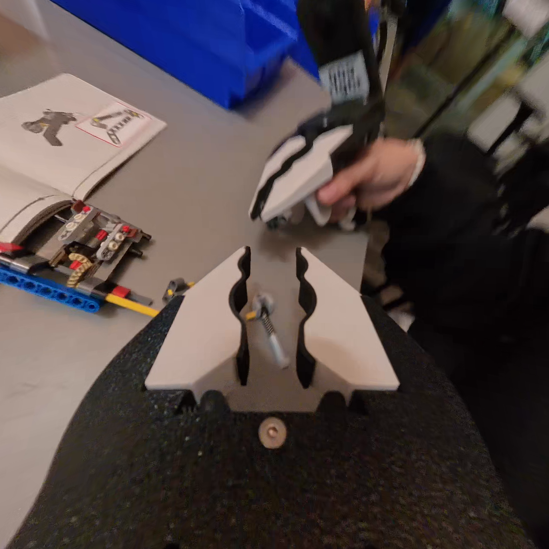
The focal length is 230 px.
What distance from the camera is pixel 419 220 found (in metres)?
0.273

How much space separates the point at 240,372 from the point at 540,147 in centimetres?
122.3

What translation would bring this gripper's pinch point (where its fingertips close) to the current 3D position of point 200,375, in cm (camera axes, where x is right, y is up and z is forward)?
(-2.1, -4.3, -8.7)

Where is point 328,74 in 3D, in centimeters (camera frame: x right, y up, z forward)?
(4.9, 18.0, 20.7)

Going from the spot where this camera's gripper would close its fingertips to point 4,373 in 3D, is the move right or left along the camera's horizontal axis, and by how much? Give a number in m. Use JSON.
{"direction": "left", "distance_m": 0.152}

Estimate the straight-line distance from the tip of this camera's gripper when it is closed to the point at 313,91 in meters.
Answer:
0.428

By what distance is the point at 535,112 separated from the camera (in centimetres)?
105.4

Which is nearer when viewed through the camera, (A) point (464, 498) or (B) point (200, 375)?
(A) point (464, 498)

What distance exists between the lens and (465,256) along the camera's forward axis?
10.76 inches

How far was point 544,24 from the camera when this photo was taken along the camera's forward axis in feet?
3.243

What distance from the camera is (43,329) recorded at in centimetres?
14.4

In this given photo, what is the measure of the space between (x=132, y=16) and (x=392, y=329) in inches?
16.03

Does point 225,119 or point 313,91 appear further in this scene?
point 313,91

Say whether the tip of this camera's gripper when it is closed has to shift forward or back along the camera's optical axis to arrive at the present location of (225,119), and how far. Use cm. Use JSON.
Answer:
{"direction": "forward", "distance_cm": 14.6}

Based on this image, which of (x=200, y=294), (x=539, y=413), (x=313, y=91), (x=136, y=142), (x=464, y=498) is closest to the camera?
(x=464, y=498)

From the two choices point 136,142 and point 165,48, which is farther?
point 165,48

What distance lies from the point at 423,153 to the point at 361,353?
0.262 m

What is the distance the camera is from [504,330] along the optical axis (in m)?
0.268

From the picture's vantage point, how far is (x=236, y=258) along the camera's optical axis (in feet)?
0.397

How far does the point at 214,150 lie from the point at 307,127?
11.3 centimetres

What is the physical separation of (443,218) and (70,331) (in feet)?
1.178

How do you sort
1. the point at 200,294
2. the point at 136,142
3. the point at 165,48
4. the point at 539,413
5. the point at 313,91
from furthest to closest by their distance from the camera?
1. the point at 313,91
2. the point at 165,48
3. the point at 136,142
4. the point at 539,413
5. the point at 200,294

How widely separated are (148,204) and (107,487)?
0.696ft

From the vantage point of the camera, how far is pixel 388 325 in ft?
0.268

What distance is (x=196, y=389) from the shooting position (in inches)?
2.46

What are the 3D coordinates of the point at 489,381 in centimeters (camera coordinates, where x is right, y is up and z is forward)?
(19.2, -9.5, 20.5)

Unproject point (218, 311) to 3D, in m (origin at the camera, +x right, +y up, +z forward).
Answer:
(-0.021, -0.014, 0.087)
